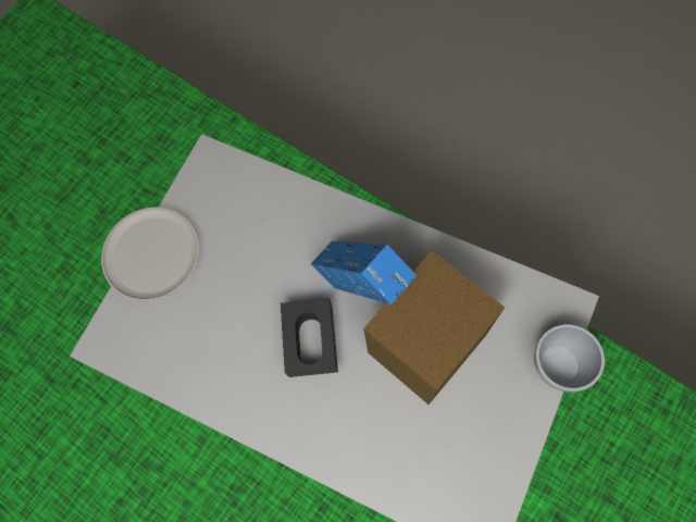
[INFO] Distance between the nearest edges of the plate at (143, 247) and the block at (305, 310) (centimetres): 13.8 centimeters
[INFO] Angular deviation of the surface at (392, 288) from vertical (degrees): 59 deg
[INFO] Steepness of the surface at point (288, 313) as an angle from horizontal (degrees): 0 deg
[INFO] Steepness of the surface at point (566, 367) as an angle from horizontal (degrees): 0 deg
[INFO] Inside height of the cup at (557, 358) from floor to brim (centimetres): 5.3 centimeters
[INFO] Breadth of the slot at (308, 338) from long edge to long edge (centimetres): 3.2 centimeters
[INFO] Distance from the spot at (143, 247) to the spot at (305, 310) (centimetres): 26.0 centimeters
